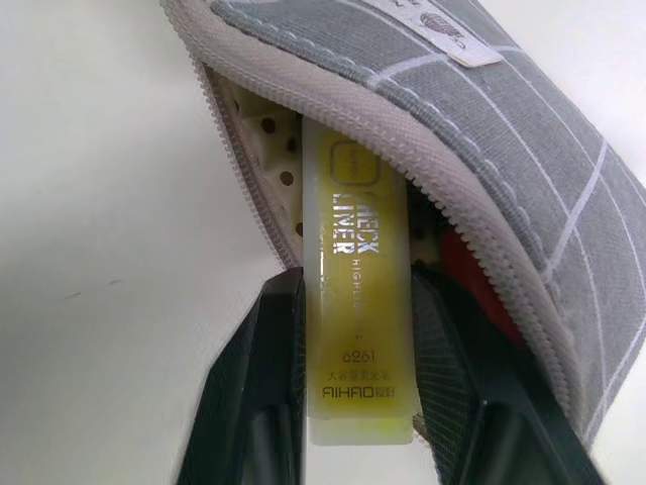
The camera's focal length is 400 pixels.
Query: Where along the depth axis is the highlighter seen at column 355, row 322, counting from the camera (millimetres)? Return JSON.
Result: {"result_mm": 88}
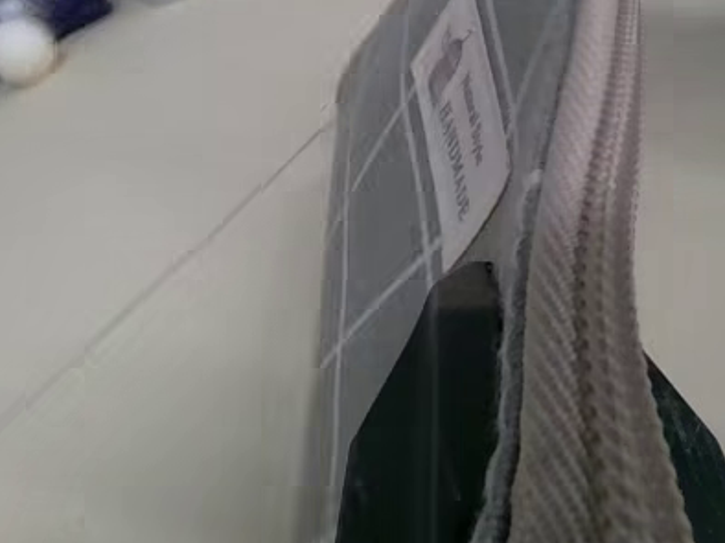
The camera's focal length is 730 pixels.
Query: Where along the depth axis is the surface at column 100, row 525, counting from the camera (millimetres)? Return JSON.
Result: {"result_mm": 181}
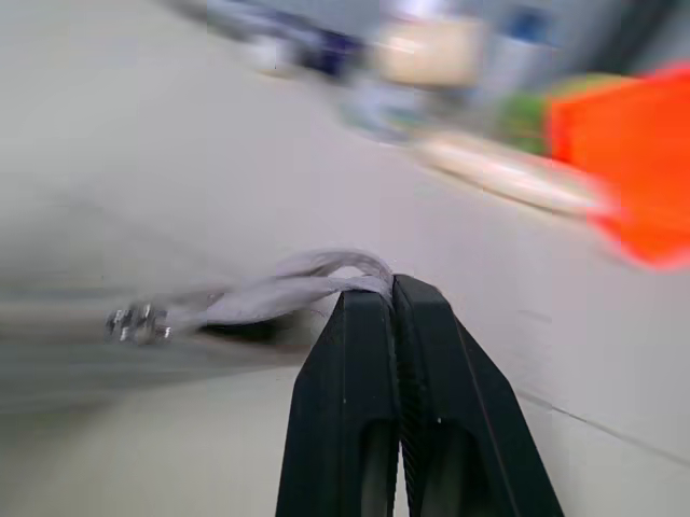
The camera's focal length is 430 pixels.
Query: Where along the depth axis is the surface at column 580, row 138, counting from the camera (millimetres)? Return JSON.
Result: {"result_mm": 431}
